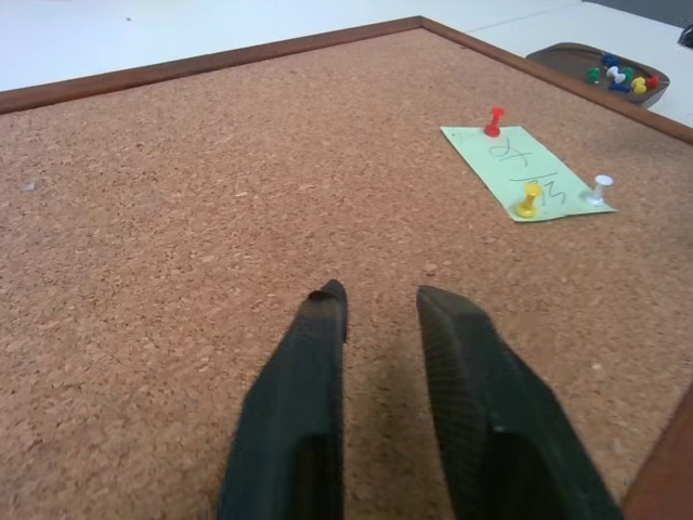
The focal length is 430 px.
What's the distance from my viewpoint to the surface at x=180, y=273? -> Approx. 13.2 centimeters
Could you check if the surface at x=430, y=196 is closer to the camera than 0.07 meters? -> No
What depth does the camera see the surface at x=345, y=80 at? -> Approx. 24.5 centimeters
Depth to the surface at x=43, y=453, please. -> Approx. 9.3 centimeters
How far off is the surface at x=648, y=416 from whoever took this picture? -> Approx. 11.4 centimeters
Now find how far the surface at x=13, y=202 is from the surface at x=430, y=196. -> Approx. 15.4 centimeters
